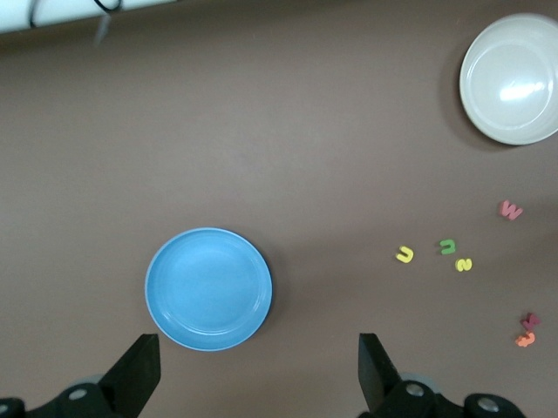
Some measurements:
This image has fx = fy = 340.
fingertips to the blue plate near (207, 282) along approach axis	37.5 centimeters.
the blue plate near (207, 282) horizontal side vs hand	Left.
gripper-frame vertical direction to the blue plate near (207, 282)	Down.
